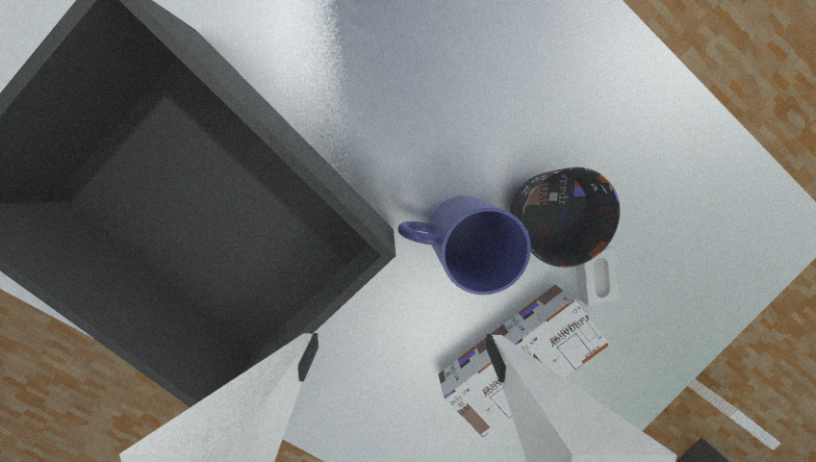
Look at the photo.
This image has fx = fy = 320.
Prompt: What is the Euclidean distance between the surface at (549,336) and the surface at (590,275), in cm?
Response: Roughly 8.3 centimetres

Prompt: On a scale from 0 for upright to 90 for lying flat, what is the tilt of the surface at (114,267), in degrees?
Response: Roughly 0 deg

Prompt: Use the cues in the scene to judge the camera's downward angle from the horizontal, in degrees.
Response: Roughly 77 deg

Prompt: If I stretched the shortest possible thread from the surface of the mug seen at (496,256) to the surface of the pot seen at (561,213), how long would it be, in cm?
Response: Roughly 1.1 centimetres

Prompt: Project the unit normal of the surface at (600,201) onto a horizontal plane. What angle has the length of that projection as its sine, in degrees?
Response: Roughly 82 deg

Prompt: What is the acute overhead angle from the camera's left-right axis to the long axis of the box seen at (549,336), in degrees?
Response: Roughly 40 deg

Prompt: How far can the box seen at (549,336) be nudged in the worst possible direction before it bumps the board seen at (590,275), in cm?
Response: Roughly 1.2 centimetres

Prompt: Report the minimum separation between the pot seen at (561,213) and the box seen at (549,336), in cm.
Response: Roughly 3.9 centimetres

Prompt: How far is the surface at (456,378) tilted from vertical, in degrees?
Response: Roughly 0 deg

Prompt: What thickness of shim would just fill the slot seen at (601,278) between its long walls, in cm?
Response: Roughly 1.8 centimetres

